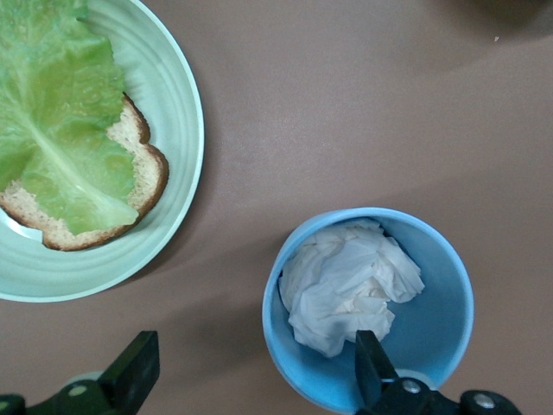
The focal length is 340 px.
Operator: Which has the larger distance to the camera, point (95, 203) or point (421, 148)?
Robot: point (421, 148)
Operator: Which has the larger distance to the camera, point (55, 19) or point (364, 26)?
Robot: point (364, 26)
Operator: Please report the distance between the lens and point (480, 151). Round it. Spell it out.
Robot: twenty-two centimetres
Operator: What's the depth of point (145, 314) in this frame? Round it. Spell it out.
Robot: twenty-three centimetres
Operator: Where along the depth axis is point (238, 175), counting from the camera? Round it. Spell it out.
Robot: twenty-two centimetres
